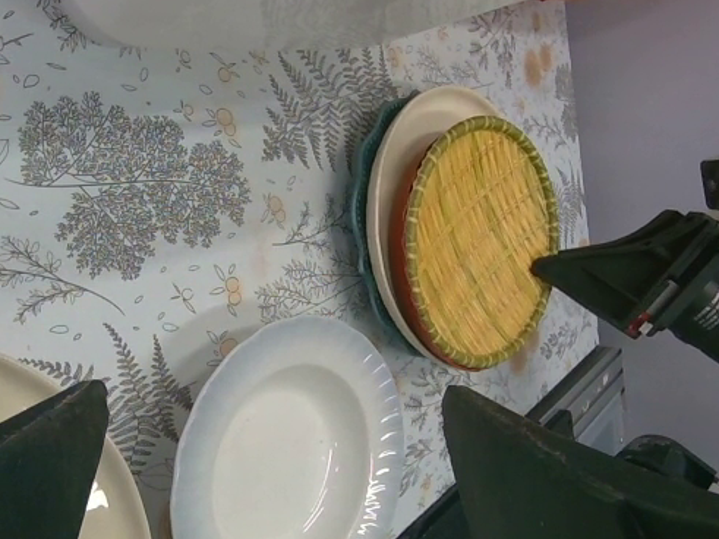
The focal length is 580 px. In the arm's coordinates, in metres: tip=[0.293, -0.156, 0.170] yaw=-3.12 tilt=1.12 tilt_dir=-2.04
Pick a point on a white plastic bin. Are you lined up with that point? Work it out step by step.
White plastic bin: pixel (229, 9)
Where the gripper would land if lowered vertically: (40, 374)
Gap right in the image ~ 0.042 m
Gap up in the image ~ 0.152 m
Image right, in the arm's axes = (cos(yaw), sin(yaw)) = (cos(-3.12), sin(-3.12)) = (-1.000, -0.022)
Image up, in the arm's axes = (-sin(yaw), cos(yaw)) = (0.022, -1.000)
Move = gap right * image right + gap up * image up = 0.042 * (-1.000, -0.022) + 0.152 * (0.022, -1.000) = (-0.039, -0.153) m
Target = tip + move = (0.293, -0.156) + (-0.039, -0.153) = (0.254, -0.309) m
Length of the move = sqrt((-0.039)**2 + (-0.153)**2) = 0.158 m
Lined up (within 0.02 m)? 0.158 >= 0.02, so no
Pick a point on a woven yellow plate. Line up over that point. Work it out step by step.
Woven yellow plate: pixel (481, 217)
Where the gripper would land if lowered vertically: (40, 374)
Gap right in the image ~ 0.294 m
Gap up in the image ~ 0.108 m
Image right, in the arm's axes = (cos(yaw), sin(yaw)) = (cos(-3.12), sin(-3.12)) = (-1.000, -0.022)
Image up, in the arm's axes = (-sin(yaw), cos(yaw)) = (0.022, -1.000)
Move = gap right * image right + gap up * image up = 0.294 * (-1.000, -0.022) + 0.108 * (0.022, -1.000) = (-0.292, -0.114) m
Target = tip + move = (0.293, -0.156) + (-0.292, -0.114) = (0.001, -0.270) m
Length of the move = sqrt((-0.292)**2 + (-0.114)**2) = 0.313 m
Lined up to begin with (within 0.02 m)? 0.313 >= 0.02, so no
